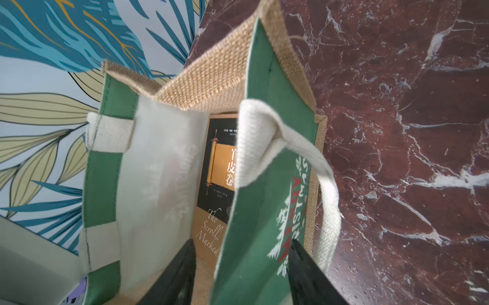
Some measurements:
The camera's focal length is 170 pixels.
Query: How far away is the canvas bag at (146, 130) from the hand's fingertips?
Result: 15.1 centimetres.
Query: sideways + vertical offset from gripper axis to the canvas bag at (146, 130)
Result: Left: 10.1 centimetres, then up: 2.3 centimetres.
